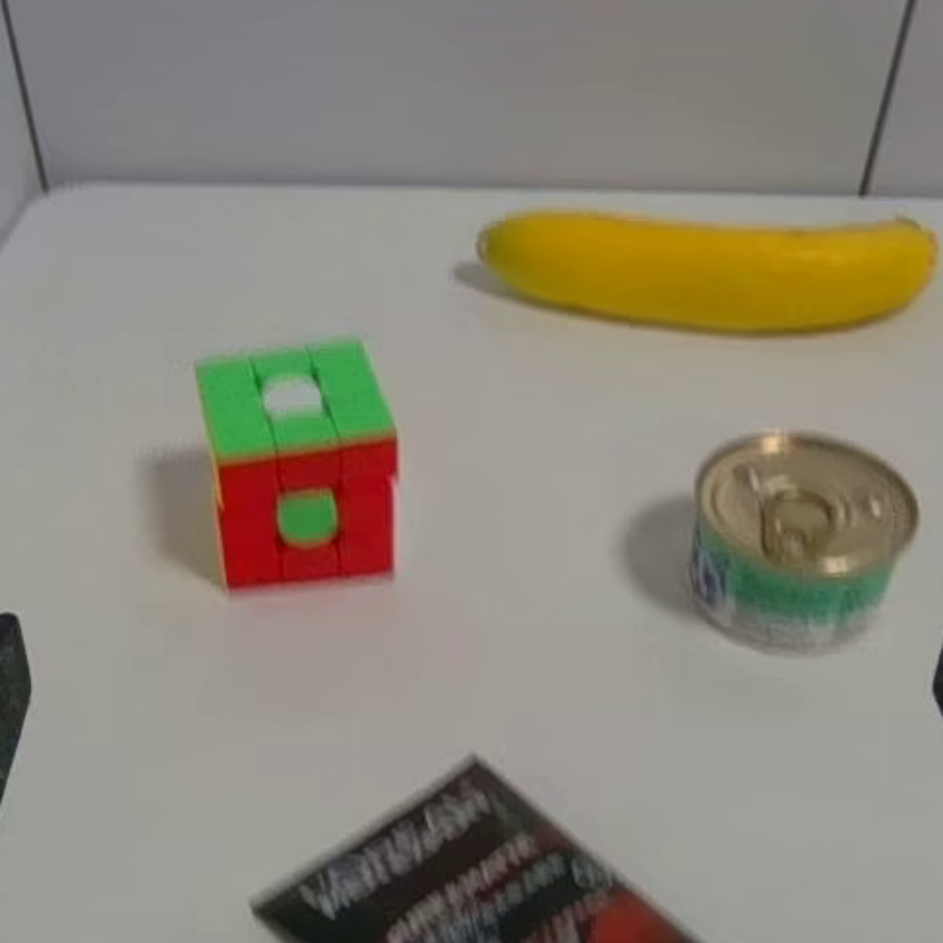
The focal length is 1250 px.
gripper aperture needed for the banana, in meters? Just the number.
0.040

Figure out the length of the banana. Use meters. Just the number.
0.175

